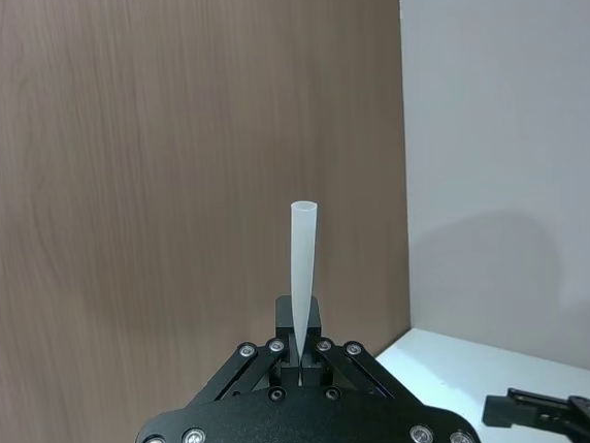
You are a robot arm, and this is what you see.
Which of the spot at pixel (x=21, y=55) or the spot at pixel (x=238, y=422) is the shorter distance from the camera?
[A] the spot at pixel (x=21, y=55)
[B] the spot at pixel (x=238, y=422)
Answer: [B]
which of the spot at pixel (x=203, y=429) and the spot at pixel (x=48, y=180) does the camera see from farther away
[A] the spot at pixel (x=48, y=180)
[B] the spot at pixel (x=203, y=429)
Answer: [A]
Give me the range from the camera to the spot at pixel (x=102, y=304).
[A] 60.7 cm
[B] 23.0 cm
[C] 37.4 cm
Answer: [C]
Is the spot at pixel (x=446, y=144) in excess of 100 cm from the lens?
[A] Yes
[B] No
Answer: [B]
How far is the spot at pixel (x=389, y=61) from me, looking through this camera?
[A] 8.3 cm
[B] 35.1 cm
[C] 72.0 cm
[D] 17.1 cm
Answer: [C]
Find the distance between the spot at pixel (x=203, y=429) and the spot at pixel (x=446, y=144).
[A] 70.4 cm
[B] 42.8 cm
[C] 115.6 cm
[D] 189.8 cm
Answer: [A]
Judging from the image, how far is the spot at pixel (x=102, y=304) from the spot at pixel (x=389, y=61)?
[A] 33.1 cm
[B] 61.0 cm
Answer: [B]
